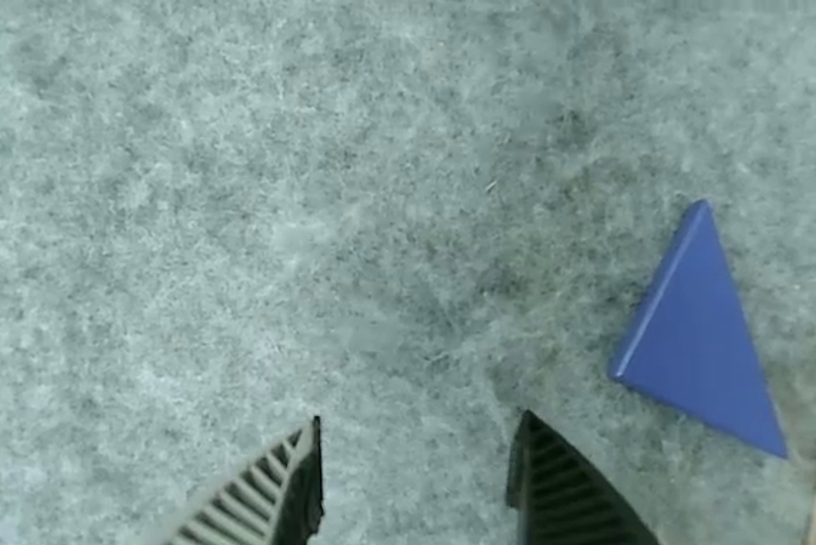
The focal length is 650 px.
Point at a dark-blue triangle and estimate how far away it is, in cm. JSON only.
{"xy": [695, 336], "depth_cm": 15.9}
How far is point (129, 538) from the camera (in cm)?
16.8
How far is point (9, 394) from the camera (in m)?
0.167
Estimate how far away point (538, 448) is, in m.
0.121
